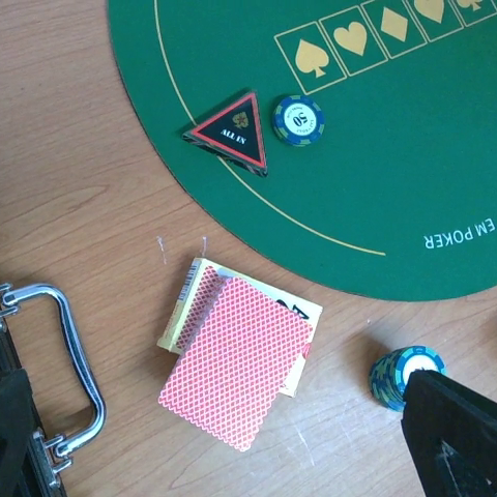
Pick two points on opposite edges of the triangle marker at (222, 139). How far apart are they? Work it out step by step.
Physical size ≈ 5.0 cm
Edge pixels: (195, 144), (261, 133)
Size in pixels = √((261 − 195)² + (144 − 133)²) = 67 px
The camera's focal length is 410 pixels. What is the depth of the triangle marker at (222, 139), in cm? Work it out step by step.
Depth = focal length × physical size ÷ size in pixels = 410 × 5.0 ÷ 67 = 30.6 cm
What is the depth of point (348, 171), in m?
0.323
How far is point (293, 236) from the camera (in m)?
0.306
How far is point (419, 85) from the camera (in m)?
0.349
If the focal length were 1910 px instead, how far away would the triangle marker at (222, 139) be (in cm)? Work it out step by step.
Depth = focal length × physical size ÷ size in pixels = 1910 × 5.0 ÷ 67 = 142.5 cm
